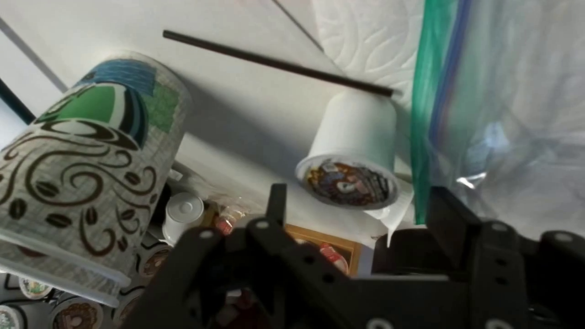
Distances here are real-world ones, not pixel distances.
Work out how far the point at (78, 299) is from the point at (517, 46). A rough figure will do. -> 432 mm.
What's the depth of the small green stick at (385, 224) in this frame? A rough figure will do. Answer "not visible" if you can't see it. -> not visible
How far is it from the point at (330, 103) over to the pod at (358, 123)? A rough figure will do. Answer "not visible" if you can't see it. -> 29 mm.
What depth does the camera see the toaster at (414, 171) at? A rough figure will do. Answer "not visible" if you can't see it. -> not visible
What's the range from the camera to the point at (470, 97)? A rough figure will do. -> 150 mm.
